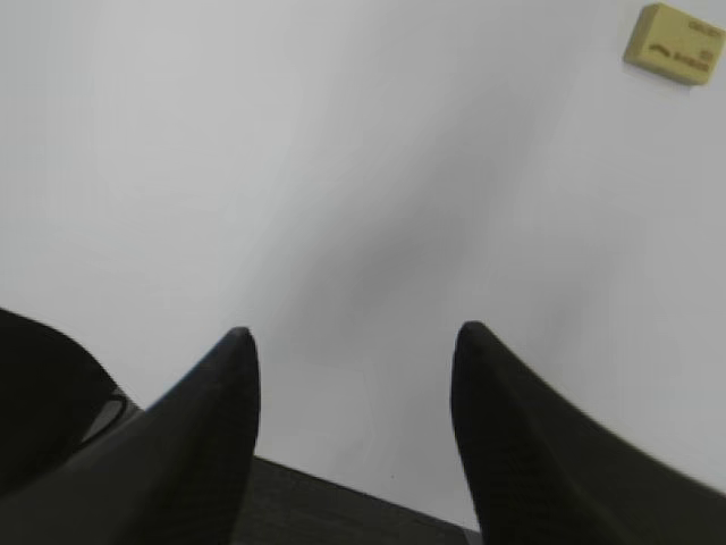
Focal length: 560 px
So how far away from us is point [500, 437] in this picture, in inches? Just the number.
4
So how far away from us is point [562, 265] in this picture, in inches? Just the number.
9
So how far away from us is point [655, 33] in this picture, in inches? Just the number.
8
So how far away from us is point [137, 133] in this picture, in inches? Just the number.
8
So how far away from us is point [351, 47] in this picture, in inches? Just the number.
8
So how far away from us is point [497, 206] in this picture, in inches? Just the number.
9
